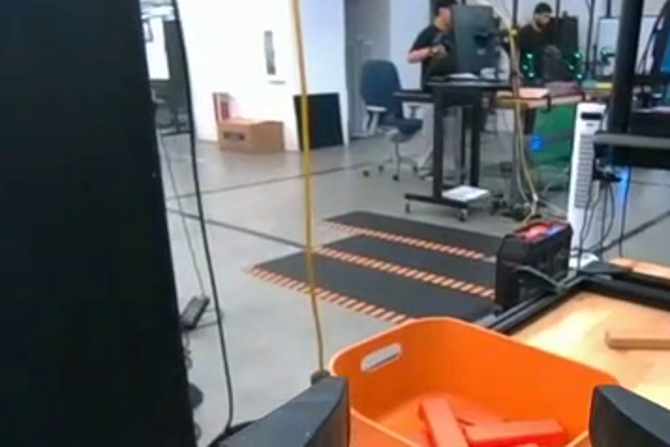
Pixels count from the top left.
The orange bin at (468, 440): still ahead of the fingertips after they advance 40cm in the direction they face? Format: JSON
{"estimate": false}
